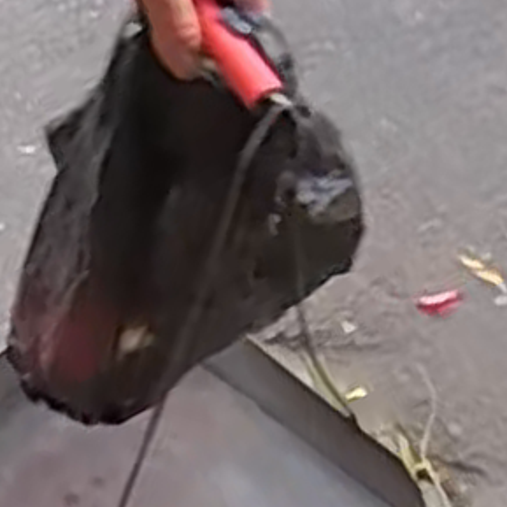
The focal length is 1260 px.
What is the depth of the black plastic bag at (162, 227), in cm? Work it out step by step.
Edge pixels: (132, 18), (132, 418)
True size: about 23.4 cm
Size in the image = 418 - 18 = 400 px
Distance from the camera = focal length * true size / size in the image = 1260 * 23.4 / 400 = 73.7 cm
